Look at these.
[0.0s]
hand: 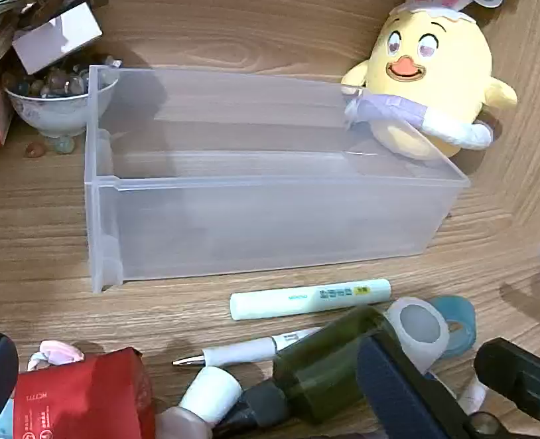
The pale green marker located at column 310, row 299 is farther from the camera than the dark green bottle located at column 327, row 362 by 65 mm.
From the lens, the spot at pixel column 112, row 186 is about 174 mm away.
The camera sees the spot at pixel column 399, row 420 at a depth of 85 mm.
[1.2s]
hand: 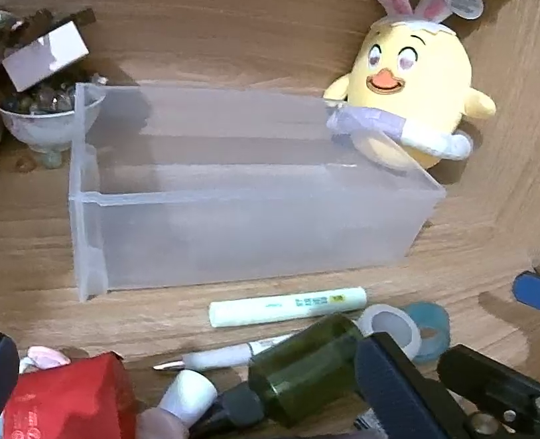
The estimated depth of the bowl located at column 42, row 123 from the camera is 292 mm.
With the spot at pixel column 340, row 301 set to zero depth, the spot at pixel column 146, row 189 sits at 64 mm.
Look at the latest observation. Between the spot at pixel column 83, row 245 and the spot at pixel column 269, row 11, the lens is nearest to the spot at pixel column 83, row 245.
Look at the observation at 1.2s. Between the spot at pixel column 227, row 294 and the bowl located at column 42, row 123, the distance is 207 mm.
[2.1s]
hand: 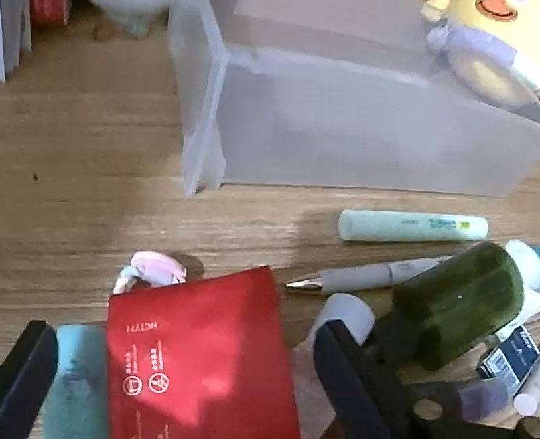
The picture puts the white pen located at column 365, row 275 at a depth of 187 mm.
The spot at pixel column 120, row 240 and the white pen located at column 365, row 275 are 113 mm apart.
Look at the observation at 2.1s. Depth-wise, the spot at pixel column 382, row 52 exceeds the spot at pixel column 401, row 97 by 161 mm.
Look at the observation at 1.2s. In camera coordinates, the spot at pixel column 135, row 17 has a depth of 367 mm.
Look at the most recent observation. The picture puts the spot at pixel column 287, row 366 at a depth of 112 mm.
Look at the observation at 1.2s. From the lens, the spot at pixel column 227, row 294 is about 260 mm away.
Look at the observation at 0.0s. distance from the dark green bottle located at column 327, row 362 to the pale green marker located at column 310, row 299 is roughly 67 mm
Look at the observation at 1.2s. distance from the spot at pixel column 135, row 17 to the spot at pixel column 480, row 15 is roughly 406 mm
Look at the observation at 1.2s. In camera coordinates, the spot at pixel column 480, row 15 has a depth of 409 mm.
